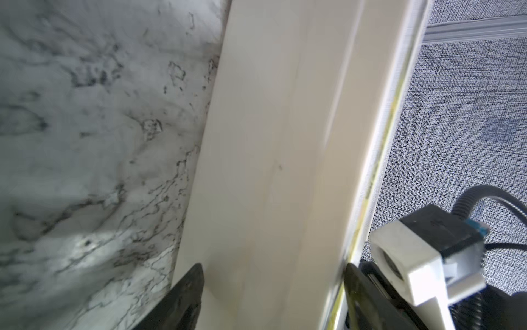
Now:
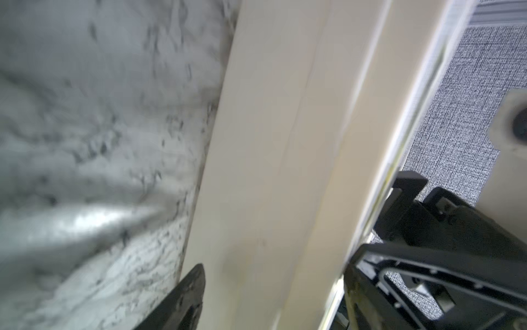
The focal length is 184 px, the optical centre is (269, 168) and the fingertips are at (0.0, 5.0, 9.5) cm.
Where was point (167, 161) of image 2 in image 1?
[169, 111]
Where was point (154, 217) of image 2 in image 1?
[153, 173]
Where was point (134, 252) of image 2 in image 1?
[129, 213]
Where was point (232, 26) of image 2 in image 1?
out of view
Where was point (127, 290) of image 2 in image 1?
[120, 261]
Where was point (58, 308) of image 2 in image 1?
[38, 269]
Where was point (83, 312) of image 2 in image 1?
[67, 281]
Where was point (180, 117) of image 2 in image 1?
[183, 66]
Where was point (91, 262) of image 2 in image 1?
[81, 214]
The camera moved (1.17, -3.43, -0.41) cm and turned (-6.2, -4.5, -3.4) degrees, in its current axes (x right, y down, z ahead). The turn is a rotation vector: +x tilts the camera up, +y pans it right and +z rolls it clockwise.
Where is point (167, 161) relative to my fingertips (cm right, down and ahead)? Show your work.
Match in image 1: (169, 111)
Lens distortion: small
Without the rotation = (169, 111) rotated by (6.2, 4.5, 3.4) degrees = (187, 85)
Shift in y = 85 - 161 = -76 px
Pixels from centre = 85 - 168 = -83 px
Depth = (focal length * move down - pixels from centre * move ahead) / shift = (184 * (-3.43) - (-83) * (-0.41)) / (-76) = (-631.12 - 34.03) / (-76) = -665.15 / (-76) = 8.8 cm
Right of the camera = (x - centre x) * depth / focal length = (167 - 269) * 8.8 / 184 = -4.9 cm
Down from the camera = (y - centre y) * depth / focal length = (161 - 168) * 8.8 / 184 = -0.3 cm
Offset = (right, down, depth) - fingertips = (-4.9, -0.3, 8.8) - (0.0, 5.0, 9.5) = (-4.9, -5.3, -0.7) cm
If I closed now, would that point be between the fingertips? no
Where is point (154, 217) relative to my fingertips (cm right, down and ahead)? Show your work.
Match in image 1: (153, 173)
Lens distortion: small
Without the rotation = (153, 173) rotated by (6.2, 4.5, 3.4) degrees = (172, 147)
Shift in y = 147 - 217 = -70 px
Pixels from centre = 147 - 168 = -21 px
Depth = (focal length * move down - pixels from centre * move ahead) / shift = (184 * (-3.43) - (-21) * (-0.41)) / (-70) = (-631.12 - 8.61) / (-70) = -639.73 / (-70) = 9.1 cm
Right of the camera = (x - centre x) * depth / focal length = (154 - 269) * 9.1 / 184 = -5.7 cm
Down from the camera = (y - centre y) * depth / focal length = (217 - 168) * 9.1 / 184 = 2.4 cm
Offset = (right, down, depth) - fingertips = (-5.7, 2.4, 9.1) - (0.0, 5.0, 9.5) = (-5.7, -2.6, -0.4) cm
If I closed now, would that point be between the fingertips? no
